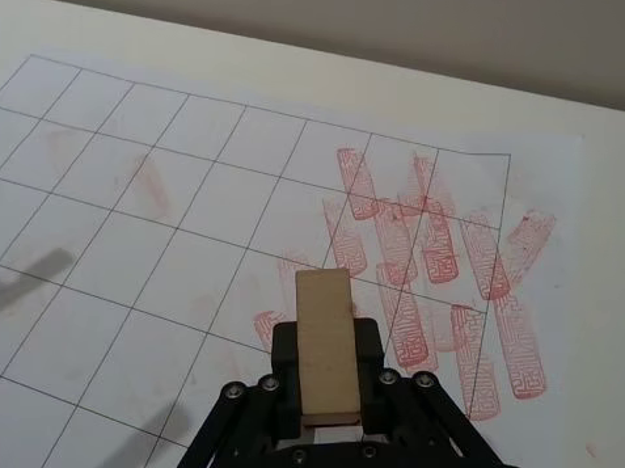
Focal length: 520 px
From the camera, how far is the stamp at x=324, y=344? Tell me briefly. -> Around 0.162 m.
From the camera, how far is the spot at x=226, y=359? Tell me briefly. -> Around 0.196 m.
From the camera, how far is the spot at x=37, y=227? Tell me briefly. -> Around 0.227 m.
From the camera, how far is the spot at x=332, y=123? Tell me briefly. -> Around 0.246 m.
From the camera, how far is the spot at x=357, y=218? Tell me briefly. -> Around 0.221 m.
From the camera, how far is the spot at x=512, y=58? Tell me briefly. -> Around 0.253 m.
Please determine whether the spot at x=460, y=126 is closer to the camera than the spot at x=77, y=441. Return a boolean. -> False
